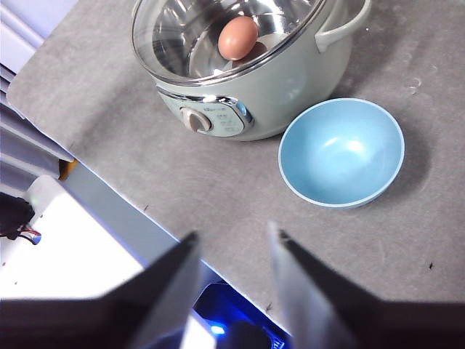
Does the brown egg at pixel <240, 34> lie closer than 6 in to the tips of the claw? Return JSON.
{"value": false}

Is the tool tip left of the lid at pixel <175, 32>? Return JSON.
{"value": false}

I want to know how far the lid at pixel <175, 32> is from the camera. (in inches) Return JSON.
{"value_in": 17.3}

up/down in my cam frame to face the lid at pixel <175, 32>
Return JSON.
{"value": "up"}

